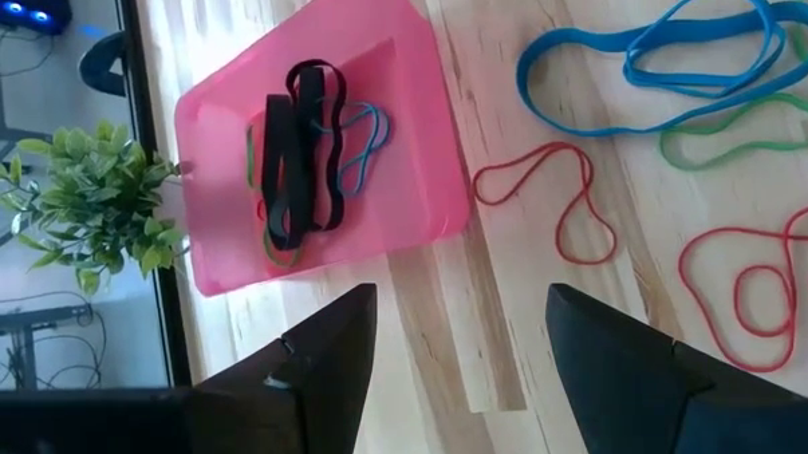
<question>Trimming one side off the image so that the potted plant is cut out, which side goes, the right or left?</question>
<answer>Left</answer>
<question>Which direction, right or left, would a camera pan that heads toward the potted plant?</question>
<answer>Left</answer>
